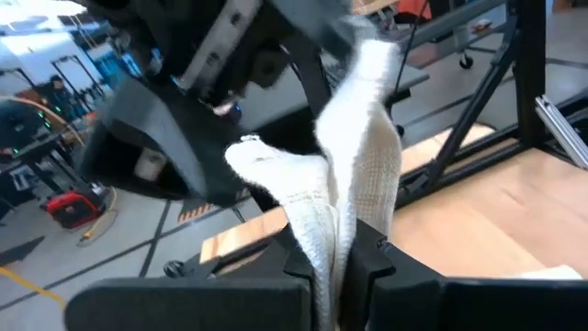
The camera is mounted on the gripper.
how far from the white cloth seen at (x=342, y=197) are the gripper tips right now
Around 2.8 cm to the white cloth seen at (x=342, y=197).

